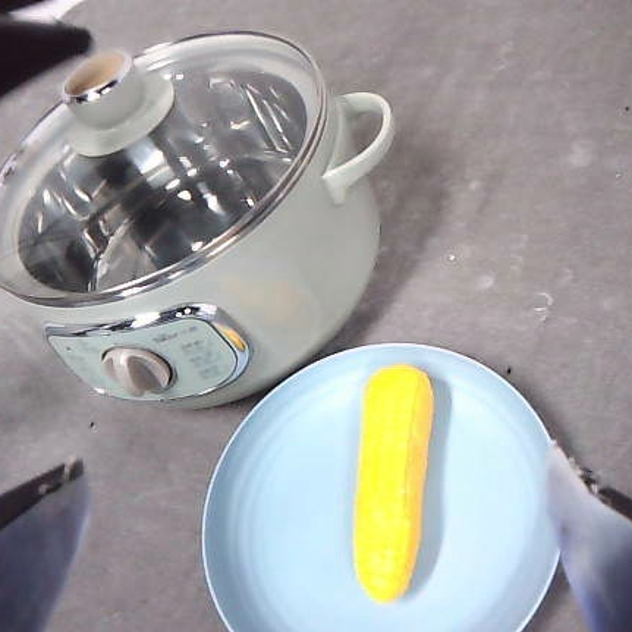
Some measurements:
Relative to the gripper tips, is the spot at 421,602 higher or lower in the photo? Lower
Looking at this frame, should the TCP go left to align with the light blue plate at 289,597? Yes
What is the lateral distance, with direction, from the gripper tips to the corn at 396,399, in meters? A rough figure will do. Right by 0.04 m
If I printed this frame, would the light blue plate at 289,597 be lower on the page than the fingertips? Yes
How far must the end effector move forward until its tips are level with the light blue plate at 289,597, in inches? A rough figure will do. 7 in
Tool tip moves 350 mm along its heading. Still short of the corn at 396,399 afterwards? No
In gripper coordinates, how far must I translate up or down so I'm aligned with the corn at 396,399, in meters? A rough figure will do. Down by 0.09 m
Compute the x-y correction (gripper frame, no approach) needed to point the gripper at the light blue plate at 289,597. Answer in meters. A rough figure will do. Left by 0.02 m, then down by 0.18 m
